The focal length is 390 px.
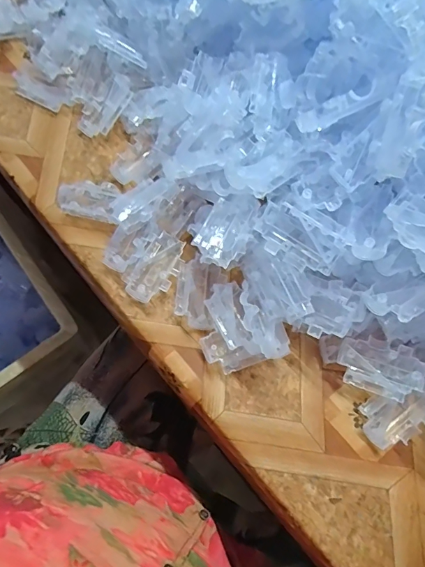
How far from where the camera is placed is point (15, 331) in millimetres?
816

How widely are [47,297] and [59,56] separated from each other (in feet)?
1.23

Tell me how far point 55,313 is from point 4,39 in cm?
37.8

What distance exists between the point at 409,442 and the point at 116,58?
0.46m

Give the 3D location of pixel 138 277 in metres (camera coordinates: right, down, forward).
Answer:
(-0.069, -0.003, 0.367)

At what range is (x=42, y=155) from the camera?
1.369 feet

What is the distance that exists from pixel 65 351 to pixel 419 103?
0.64 metres

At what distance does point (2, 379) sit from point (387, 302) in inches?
22.74

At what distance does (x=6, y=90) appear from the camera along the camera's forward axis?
0.45 m

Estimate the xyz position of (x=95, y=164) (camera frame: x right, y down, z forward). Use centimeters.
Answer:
(-12.2, -12.1, 42.2)

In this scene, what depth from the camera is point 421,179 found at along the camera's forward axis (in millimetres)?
299

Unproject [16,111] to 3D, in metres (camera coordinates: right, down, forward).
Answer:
(-0.210, -0.181, 0.439)

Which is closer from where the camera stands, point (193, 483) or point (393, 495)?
point (393, 495)

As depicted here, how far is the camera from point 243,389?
335mm

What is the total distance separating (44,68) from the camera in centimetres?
43.9

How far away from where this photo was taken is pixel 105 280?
370 mm

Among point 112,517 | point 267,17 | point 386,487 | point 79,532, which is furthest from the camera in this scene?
point 267,17

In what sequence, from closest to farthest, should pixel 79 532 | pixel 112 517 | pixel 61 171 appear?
1. pixel 79 532
2. pixel 112 517
3. pixel 61 171

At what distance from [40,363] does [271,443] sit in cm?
47.7

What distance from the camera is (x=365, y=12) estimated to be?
11.60 inches

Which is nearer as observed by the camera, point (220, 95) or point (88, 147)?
point (220, 95)

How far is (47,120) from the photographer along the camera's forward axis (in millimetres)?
437

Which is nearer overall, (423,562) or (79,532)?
(79,532)
